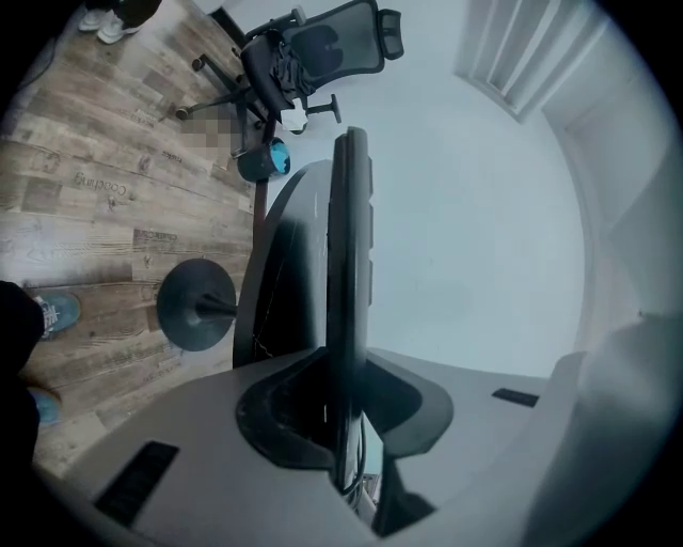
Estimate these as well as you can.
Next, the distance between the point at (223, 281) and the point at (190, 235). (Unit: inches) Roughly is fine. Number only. 11
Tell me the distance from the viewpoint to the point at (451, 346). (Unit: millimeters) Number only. 751
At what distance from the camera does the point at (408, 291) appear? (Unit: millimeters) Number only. 803
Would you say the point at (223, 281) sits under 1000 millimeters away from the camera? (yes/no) Yes.
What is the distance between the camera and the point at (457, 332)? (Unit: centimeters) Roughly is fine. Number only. 74
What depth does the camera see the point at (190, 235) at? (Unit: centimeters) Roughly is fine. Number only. 59
